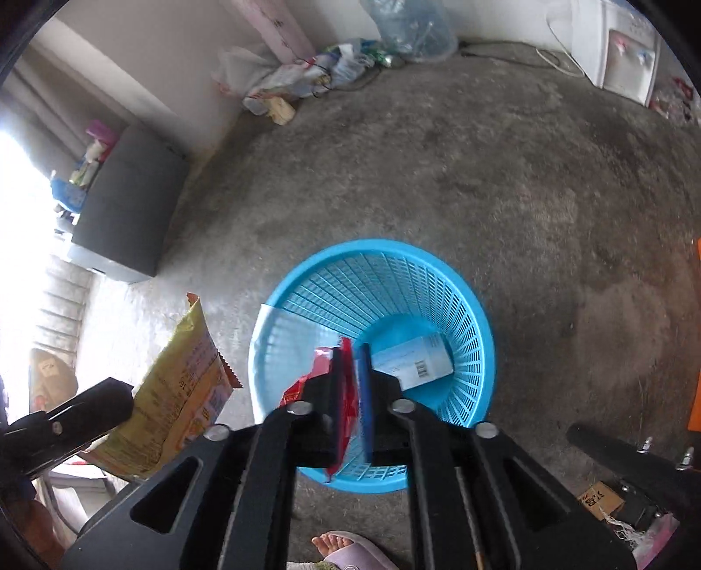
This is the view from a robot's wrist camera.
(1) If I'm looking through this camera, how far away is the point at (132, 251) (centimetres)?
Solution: About 77.7 centimetres from the camera.
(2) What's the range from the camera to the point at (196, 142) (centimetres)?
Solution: 92.5 centimetres.
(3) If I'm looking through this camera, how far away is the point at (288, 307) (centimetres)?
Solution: The camera is 31.0 centimetres from the point at (288, 307).
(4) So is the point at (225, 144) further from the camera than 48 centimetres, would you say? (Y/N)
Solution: Y.
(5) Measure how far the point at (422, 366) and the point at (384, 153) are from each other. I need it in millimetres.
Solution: About 478 millimetres, straight-line.
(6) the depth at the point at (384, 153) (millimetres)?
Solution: The depth is 576 millimetres.
